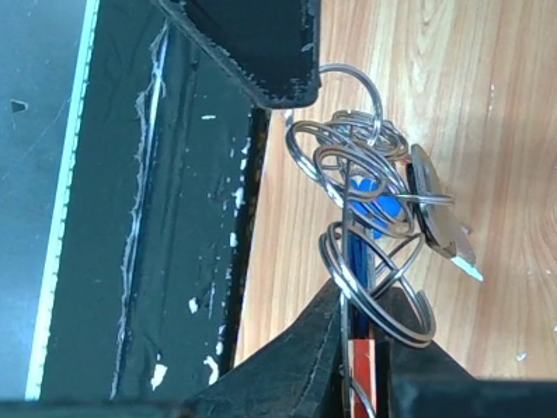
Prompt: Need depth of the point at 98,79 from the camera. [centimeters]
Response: About 39.1 centimeters.

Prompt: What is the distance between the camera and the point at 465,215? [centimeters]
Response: About 27.5 centimeters.

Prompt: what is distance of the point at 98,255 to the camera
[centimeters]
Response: The point at 98,255 sits about 37.4 centimeters away.

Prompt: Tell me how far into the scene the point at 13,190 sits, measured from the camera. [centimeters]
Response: 41.4 centimeters from the camera.

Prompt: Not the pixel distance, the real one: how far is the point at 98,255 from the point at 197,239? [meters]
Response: Looks like 0.066 meters.

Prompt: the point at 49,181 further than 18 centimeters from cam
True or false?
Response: true

